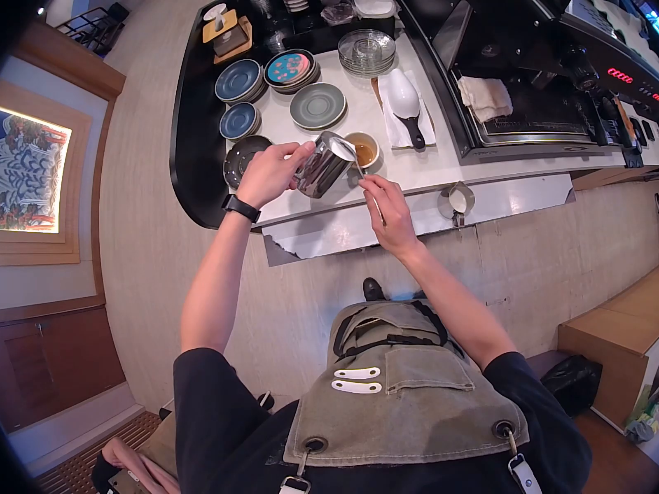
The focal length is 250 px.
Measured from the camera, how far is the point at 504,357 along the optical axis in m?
0.28

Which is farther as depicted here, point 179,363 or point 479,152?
point 479,152

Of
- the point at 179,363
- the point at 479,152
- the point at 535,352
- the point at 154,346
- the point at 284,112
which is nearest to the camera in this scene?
the point at 179,363

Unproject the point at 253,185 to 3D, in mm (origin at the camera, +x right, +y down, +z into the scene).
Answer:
(-106, -85, 334)

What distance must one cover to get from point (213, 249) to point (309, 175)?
23.2cm

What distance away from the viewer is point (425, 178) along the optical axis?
1.763 feet

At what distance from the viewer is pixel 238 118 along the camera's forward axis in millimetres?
590

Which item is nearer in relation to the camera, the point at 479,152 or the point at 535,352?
the point at 479,152

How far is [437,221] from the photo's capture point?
0.60m

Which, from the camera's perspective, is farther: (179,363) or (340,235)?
(340,235)

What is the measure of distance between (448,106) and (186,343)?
2.165 feet

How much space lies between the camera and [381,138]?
0.55m

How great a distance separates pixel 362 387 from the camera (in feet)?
0.94

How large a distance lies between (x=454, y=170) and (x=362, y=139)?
0.738ft

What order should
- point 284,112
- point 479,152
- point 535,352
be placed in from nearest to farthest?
point 479,152 → point 284,112 → point 535,352

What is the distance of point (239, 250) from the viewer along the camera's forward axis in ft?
1.12

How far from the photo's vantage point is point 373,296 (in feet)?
4.59

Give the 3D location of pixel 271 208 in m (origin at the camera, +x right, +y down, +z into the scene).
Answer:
(-0.143, -0.096, 0.612)

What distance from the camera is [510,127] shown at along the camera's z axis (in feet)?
1.24

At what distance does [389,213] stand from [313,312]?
3.852 feet

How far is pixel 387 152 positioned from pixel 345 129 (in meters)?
0.12

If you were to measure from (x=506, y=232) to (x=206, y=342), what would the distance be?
1.61 m

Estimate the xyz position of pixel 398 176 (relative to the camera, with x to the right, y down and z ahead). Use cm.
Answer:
(15.7, -16.1, 54.9)
